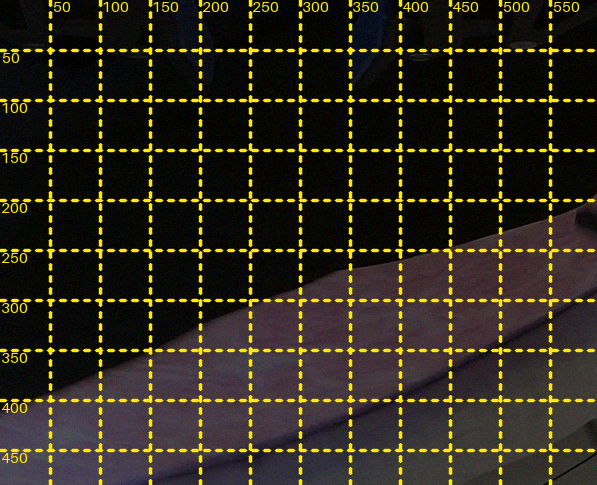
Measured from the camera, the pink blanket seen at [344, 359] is 49 cm away.
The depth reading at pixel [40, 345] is 28 cm.
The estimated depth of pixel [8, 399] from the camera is 30 cm.
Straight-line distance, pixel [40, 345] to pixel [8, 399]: 8 cm.
